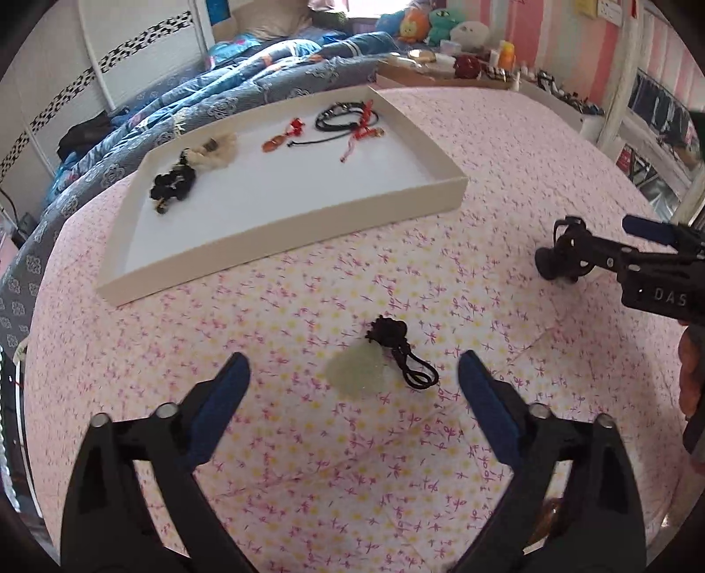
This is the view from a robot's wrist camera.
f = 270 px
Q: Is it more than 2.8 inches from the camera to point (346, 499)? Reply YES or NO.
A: YES
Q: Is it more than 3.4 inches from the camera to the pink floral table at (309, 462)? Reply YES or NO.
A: YES
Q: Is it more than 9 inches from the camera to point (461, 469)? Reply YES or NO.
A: NO
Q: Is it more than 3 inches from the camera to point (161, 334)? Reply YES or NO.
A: YES
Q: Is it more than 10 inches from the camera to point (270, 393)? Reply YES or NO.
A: NO
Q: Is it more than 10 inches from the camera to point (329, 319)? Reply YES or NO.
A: NO
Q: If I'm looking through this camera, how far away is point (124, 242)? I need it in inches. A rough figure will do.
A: 8
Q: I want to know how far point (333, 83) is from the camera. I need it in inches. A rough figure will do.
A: 23
